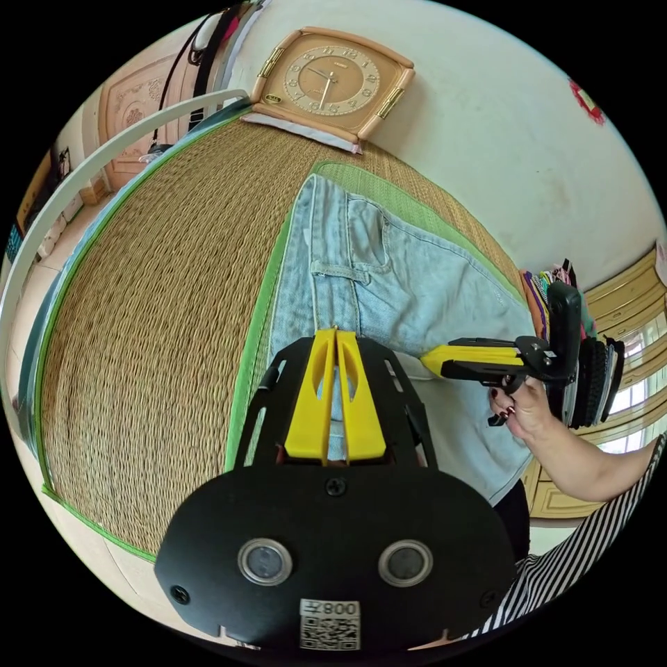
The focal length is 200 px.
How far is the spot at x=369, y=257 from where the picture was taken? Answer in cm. 24.5 cm
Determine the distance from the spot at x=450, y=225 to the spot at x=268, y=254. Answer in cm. 54.3 cm
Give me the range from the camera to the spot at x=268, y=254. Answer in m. 0.207 m
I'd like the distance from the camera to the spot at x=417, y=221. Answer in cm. 38.2 cm
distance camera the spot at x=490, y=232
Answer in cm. 69.7 cm
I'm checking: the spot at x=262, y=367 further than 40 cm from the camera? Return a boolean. false
